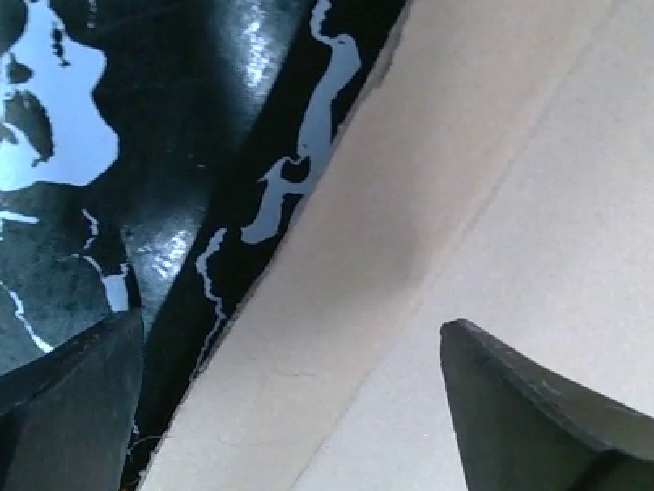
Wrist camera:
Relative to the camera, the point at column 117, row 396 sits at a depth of 0.124 m.
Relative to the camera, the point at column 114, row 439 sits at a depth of 0.122 m.
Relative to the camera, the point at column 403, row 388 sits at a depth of 0.189 m.
